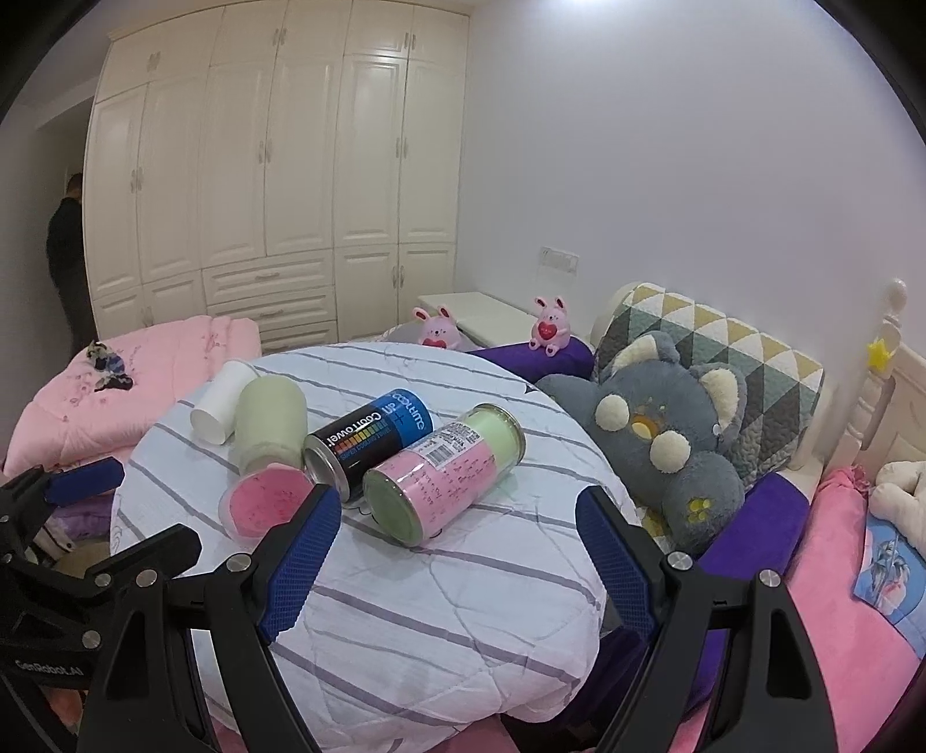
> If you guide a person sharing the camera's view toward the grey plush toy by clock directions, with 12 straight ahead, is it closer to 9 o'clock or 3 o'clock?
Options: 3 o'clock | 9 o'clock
3 o'clock
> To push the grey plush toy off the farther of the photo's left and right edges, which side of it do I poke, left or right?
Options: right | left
right
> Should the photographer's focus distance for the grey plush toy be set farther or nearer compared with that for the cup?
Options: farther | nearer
farther
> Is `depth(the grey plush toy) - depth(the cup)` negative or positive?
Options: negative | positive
positive
